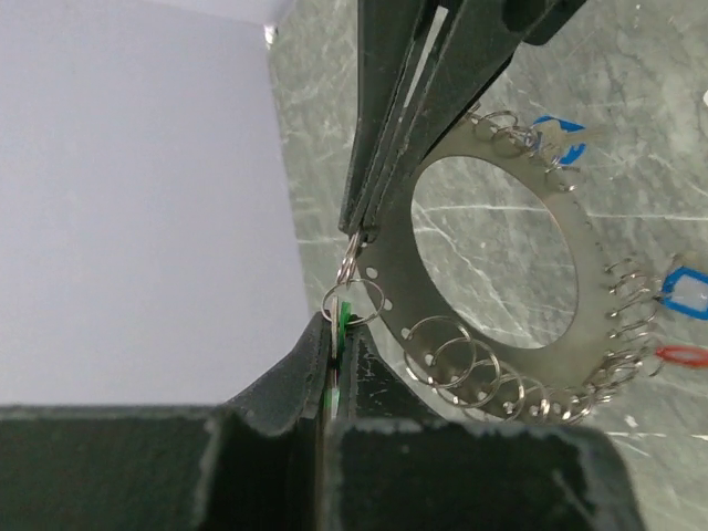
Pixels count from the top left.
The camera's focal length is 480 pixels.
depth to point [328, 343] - 4.5 inches
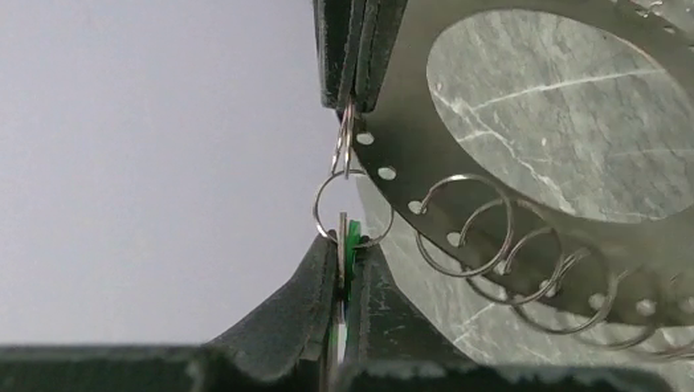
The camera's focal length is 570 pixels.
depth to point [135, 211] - 25.3 inches
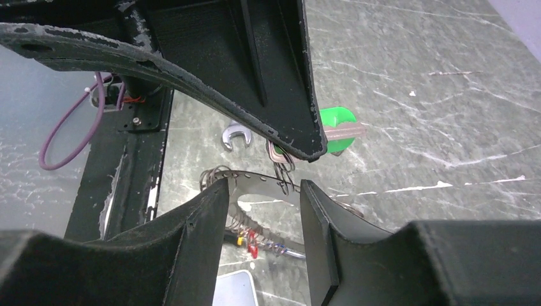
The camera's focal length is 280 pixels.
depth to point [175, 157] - 17.3 inches
